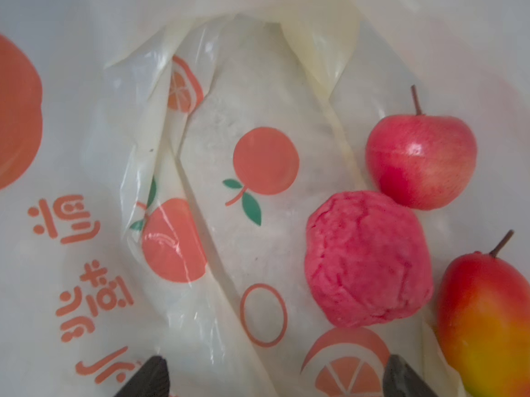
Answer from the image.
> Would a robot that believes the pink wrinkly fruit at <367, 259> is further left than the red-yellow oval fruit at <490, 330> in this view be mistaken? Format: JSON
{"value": "no"}
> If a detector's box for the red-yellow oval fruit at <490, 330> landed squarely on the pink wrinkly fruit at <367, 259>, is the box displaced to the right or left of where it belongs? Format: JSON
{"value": "left"}
